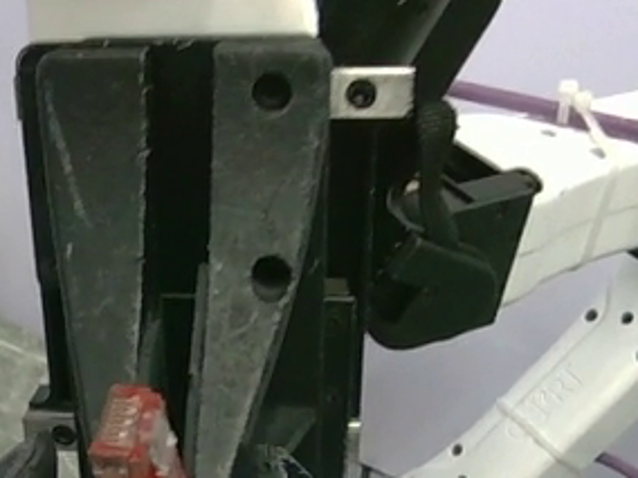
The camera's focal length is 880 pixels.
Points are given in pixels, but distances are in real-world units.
1. Judging from the image, how far is the point at (x=216, y=99) from the point at (x=499, y=245)?
~0.179 metres.
2. The point at (x=32, y=458) and the point at (x=216, y=99): which of them is farther from the lens?
The point at (x=216, y=99).
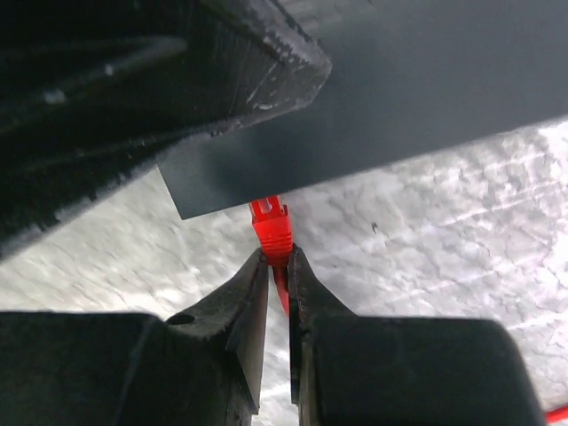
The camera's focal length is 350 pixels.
3. Judging from the image, how far is the point at (x=534, y=374) from the point at (x=375, y=212)?
~0.149 metres.
4. The point at (x=375, y=212) and the point at (x=534, y=374): which of them is farther from the lens?
The point at (x=534, y=374).
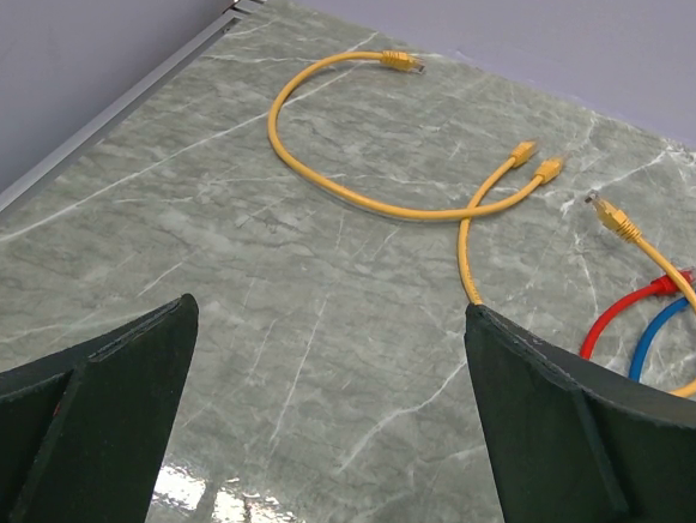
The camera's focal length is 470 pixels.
5. Judging from the image, how far is the point at (x=48, y=361) from the point at (x=326, y=78)?
~0.357 metres.
6. The point at (x=48, y=361) and the point at (x=439, y=56): which of them is farther from the lens?
The point at (x=439, y=56).
